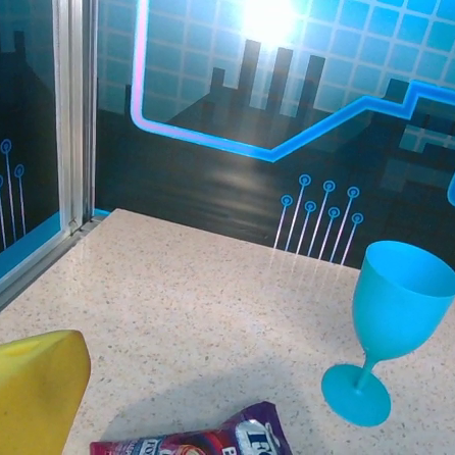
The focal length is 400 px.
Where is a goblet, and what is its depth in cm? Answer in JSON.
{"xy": [393, 333], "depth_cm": 33.5}
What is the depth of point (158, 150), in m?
0.60
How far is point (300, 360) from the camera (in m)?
0.45
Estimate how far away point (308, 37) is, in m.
0.51
